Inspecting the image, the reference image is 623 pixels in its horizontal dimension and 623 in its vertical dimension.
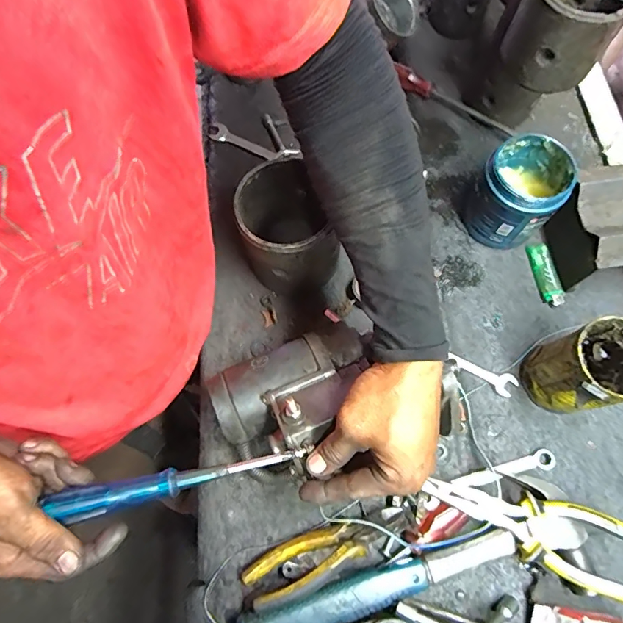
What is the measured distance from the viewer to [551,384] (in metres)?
0.436

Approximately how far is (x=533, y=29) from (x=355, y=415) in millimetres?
377

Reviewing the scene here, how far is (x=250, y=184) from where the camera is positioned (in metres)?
0.466

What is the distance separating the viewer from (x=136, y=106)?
0.256 m

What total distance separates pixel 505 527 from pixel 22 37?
1.600 ft

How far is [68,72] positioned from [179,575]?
4.258 ft

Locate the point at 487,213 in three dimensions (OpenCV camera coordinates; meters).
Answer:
(0.201, -0.112, 0.504)

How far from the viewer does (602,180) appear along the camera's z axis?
0.465 meters

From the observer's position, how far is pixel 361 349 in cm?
42.5

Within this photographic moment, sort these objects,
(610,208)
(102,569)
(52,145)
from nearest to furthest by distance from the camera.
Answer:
(52,145) < (610,208) < (102,569)

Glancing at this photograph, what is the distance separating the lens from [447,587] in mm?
425

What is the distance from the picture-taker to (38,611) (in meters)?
1.169

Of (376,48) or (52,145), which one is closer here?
(52,145)

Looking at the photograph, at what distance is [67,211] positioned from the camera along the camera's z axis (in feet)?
0.764

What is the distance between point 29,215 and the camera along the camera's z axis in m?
0.224

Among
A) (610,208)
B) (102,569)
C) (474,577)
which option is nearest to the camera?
(474,577)

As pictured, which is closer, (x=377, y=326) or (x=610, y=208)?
(x=377, y=326)

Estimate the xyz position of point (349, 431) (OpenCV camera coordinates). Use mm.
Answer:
(27, 87, 319)

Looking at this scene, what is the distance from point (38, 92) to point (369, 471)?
11.92 inches

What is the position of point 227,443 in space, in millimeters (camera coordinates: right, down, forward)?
(-89, 139, 465)

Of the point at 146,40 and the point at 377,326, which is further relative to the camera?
the point at 377,326

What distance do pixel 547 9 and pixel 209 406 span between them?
494mm

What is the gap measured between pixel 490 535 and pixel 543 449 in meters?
0.107
